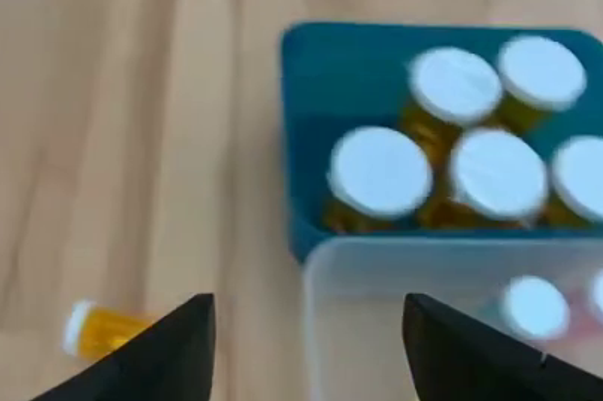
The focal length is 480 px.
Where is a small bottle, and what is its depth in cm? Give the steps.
Position in the image: (539, 67)
Edge pixels: (541, 38), (541, 121)
Span in pixels = 121 - 38 = 83 px
Physical span ≈ 4.6 cm
Depth = focal length × physical span / span in pixels = 480 × 4.6 / 83 = 26.6 cm
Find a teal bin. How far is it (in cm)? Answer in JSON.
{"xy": [344, 60], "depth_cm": 27.4}
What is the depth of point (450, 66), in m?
0.248
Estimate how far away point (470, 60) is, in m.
0.251
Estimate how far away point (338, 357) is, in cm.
25.1
